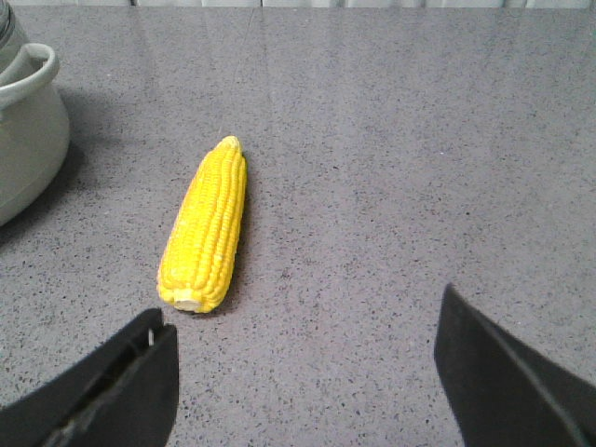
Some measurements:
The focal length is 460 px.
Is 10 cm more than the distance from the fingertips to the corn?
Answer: nope
